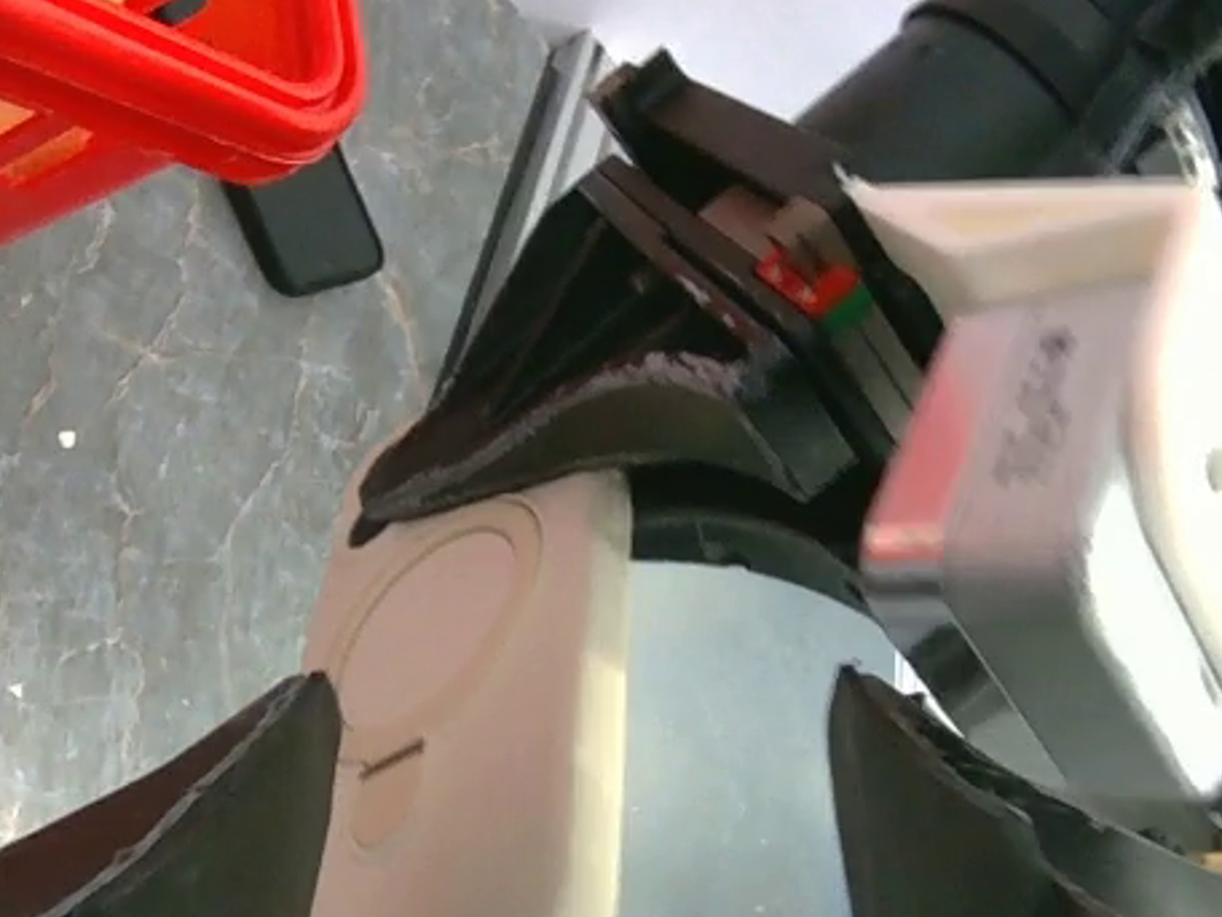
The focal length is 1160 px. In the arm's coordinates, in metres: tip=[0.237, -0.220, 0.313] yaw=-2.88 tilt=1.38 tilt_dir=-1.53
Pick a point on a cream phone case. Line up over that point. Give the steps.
Cream phone case: at (464, 644)
Spot straight below the gripper: (583, 697)
Error right in the image ~ 0.015 m (measured parallel to the ground, though from here the point appears left of the landing spot)
Error up in the image ~ 0.020 m
Image right, in the arm's axes = (cos(yaw), sin(yaw)) = (cos(-2.88), sin(-2.88)) = (-0.966, -0.259)
Image up, in the arm's axes = (-sin(yaw), cos(yaw)) = (0.259, -0.966)
Move = error right * image right + error up * image up = 0.015 * (-0.966, -0.259) + 0.020 * (0.259, -0.966) = (-0.009, -0.023) m
New position = tip + move = (0.237, -0.220) + (-0.009, -0.023) = (0.228, -0.243) m
Distance to move = sqrt((-0.009)**2 + (-0.023)**2) = 0.025 m
Already lined up (within 0.02 m)? 0.025 >= 0.02, so no
